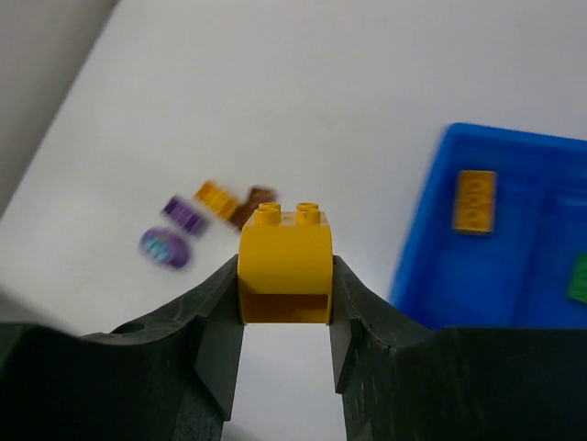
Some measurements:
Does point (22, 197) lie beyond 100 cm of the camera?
No

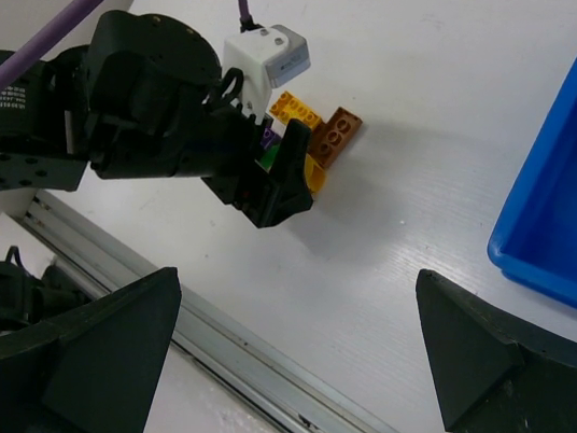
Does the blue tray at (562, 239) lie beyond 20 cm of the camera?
Yes

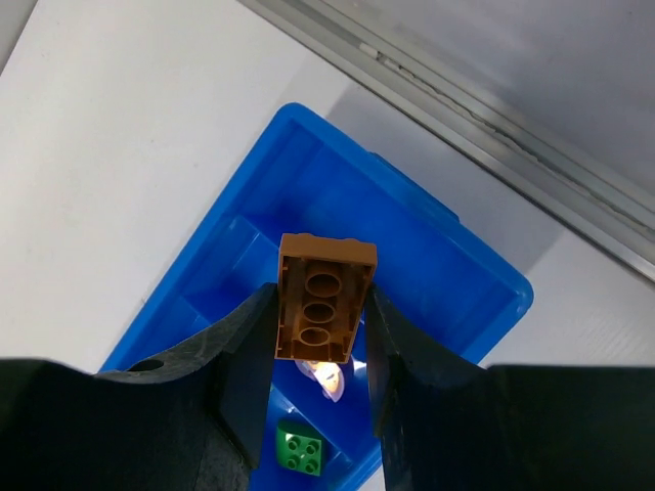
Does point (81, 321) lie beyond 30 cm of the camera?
Yes

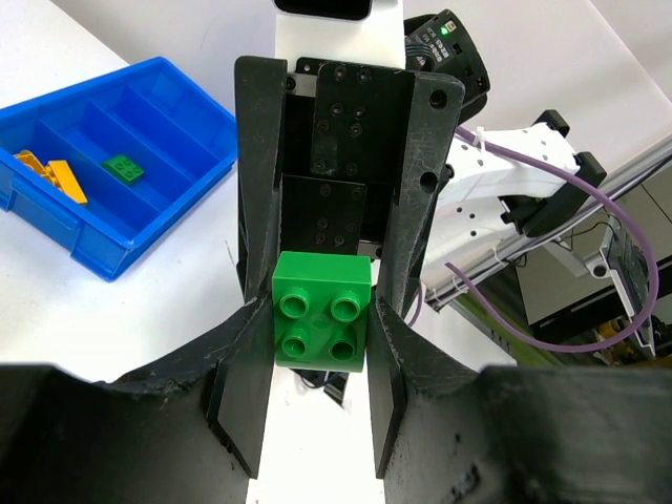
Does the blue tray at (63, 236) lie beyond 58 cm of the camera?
No

